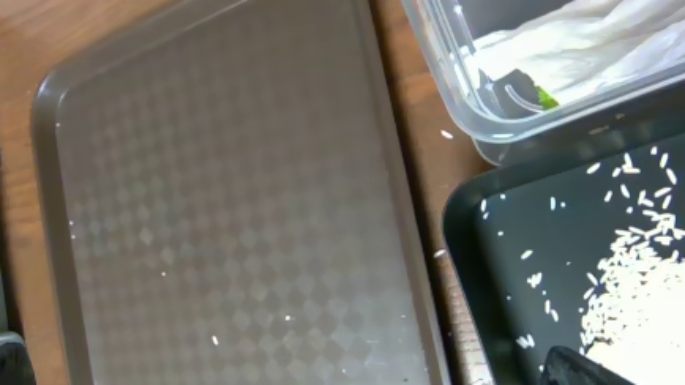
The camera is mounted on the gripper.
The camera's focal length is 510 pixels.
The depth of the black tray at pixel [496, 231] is 11.0 inches.
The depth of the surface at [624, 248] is 10.1 inches.
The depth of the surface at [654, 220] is 10.0 inches.
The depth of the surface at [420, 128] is 11.6 inches.
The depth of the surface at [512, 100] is 10.3 inches.
